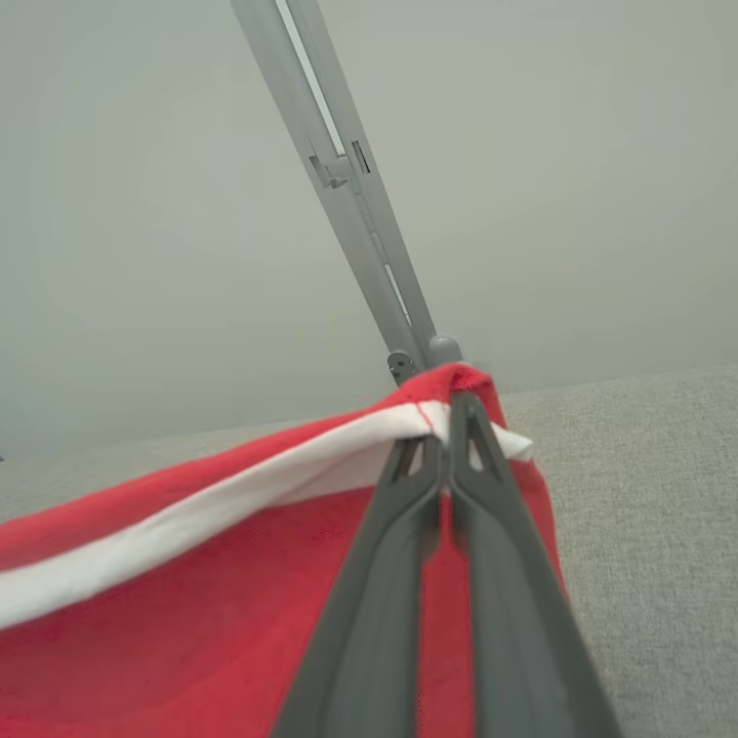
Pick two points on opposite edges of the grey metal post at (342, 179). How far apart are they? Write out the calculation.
Physical span ~ 7.0 cm
Opposite edges: (315, 191), (381, 163)
Span in the image = sqrt((381 - 315)**2 + (191 - 163)**2) = 72 px
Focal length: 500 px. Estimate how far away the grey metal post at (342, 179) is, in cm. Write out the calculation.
Distance from the camera = focal length * physical span / span in the image = 500 * 7.0 / 72 = 48.6 cm
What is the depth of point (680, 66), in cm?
40.0
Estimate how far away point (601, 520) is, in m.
0.235
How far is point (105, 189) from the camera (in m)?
0.536
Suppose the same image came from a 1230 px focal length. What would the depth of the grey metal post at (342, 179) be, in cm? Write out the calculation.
Distance from the camera = focal length * physical span / span in the image = 1230 * 7.0 / 72 = 119.6 cm
